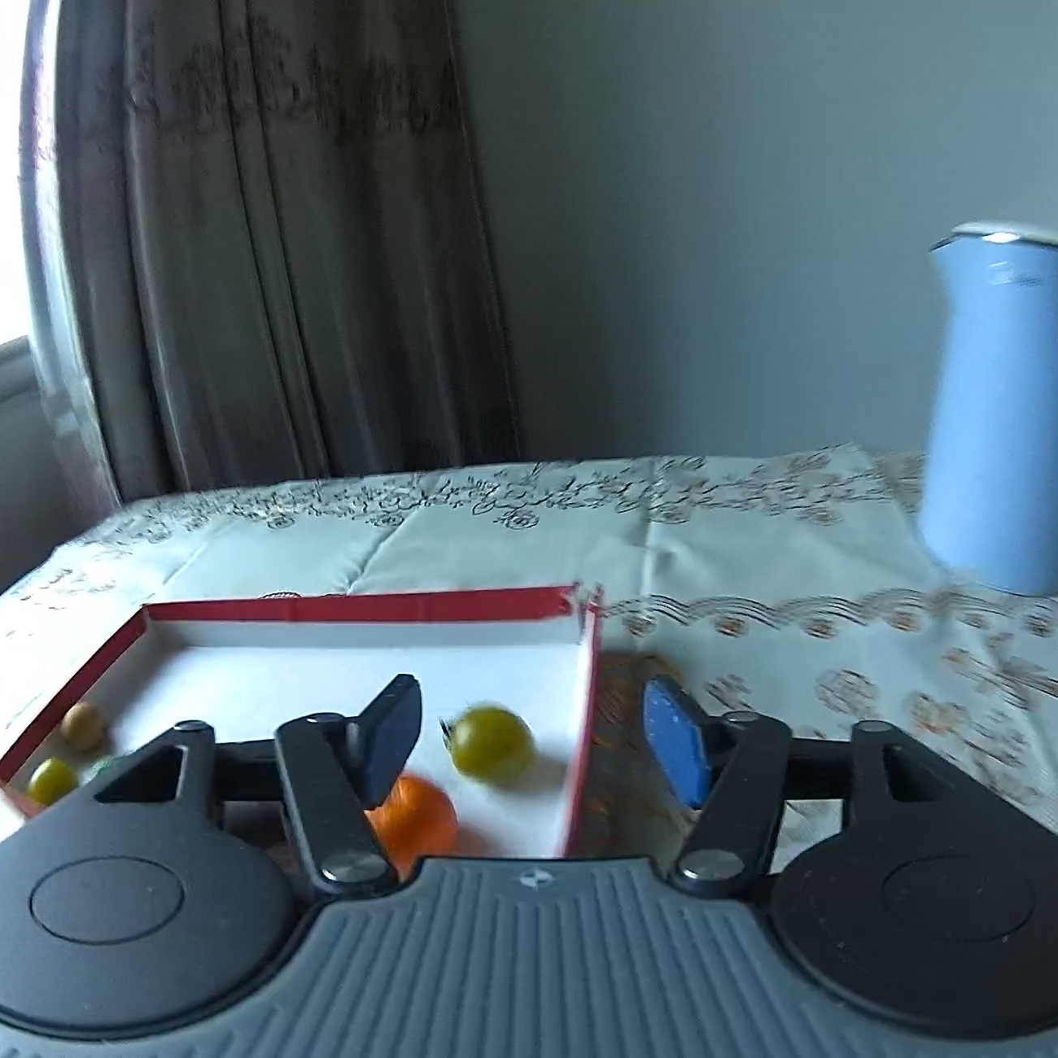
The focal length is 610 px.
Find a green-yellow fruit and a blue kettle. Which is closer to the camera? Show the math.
Green-yellow fruit: at (493, 743), depth ≈ 23.9 cm
Blue kettle: at (1029, 416), depth ≈ 27.0 cm
Depths: 23.9 < 27.0
Closer: green-yellow fruit
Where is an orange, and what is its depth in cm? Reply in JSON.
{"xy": [414, 819], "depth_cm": 20.2}
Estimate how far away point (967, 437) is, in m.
0.314
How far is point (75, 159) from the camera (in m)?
0.526
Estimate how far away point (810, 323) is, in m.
0.878
